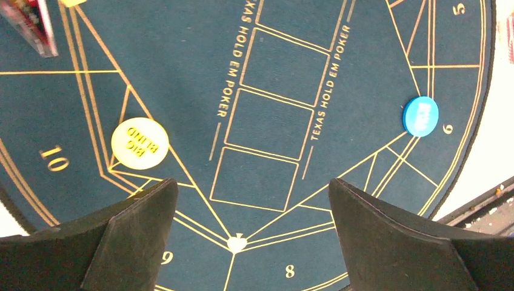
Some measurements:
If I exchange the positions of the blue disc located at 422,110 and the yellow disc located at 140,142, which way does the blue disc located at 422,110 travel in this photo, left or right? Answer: left
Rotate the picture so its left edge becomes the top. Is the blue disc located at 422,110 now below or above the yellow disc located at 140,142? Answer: below
